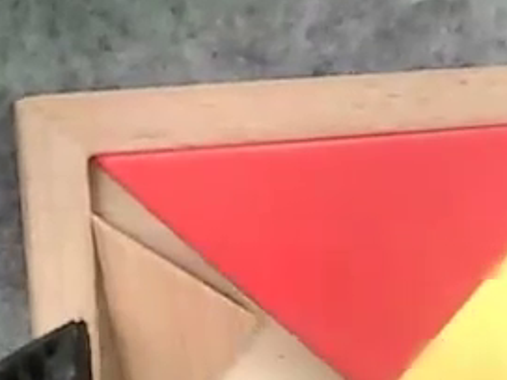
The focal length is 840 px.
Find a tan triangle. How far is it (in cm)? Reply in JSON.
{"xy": [178, 332], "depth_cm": 15.3}
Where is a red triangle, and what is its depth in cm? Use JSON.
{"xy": [360, 239], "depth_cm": 15.7}
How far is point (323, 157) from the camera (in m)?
0.152
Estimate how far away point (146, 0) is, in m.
0.151
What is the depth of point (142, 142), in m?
0.145
